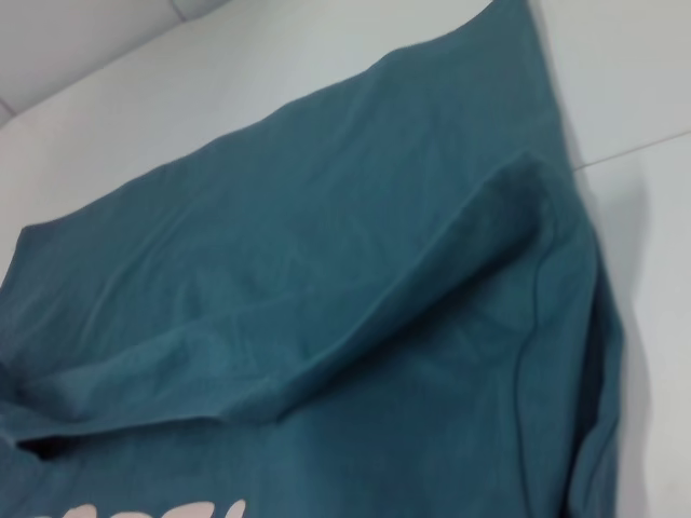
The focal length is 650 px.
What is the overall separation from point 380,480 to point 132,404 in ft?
0.640

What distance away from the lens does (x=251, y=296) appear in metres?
0.414

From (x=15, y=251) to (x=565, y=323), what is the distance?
596mm

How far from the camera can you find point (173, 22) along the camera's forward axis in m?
0.932

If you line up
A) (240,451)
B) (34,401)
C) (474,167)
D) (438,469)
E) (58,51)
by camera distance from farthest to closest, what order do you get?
(58,51) → (34,401) → (474,167) → (240,451) → (438,469)

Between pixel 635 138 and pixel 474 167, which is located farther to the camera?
pixel 474 167

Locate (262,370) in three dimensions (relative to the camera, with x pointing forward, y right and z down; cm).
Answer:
(35.9, -4.8, 5.9)

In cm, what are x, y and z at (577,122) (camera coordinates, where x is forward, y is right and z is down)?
(37.0, 12.7, -7.9)

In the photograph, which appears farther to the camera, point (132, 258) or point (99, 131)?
point (99, 131)

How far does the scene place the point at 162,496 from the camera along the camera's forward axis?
334 millimetres

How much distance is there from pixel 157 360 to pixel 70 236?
272 millimetres

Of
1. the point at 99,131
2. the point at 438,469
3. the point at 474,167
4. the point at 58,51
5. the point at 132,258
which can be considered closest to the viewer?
the point at 438,469

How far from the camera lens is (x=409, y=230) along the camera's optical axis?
1.239 ft

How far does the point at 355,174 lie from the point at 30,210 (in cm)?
47.0

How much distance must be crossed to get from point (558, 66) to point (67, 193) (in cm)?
53.9

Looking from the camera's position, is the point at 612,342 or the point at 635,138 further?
the point at 635,138

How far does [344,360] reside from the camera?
1.070 feet

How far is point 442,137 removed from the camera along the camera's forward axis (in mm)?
427

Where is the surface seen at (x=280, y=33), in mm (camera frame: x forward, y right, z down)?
(724, -78, -251)

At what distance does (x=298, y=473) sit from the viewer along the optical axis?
29.7 centimetres

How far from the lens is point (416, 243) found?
366 millimetres

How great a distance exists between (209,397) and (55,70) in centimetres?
84.6

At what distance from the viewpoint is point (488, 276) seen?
12.43 inches
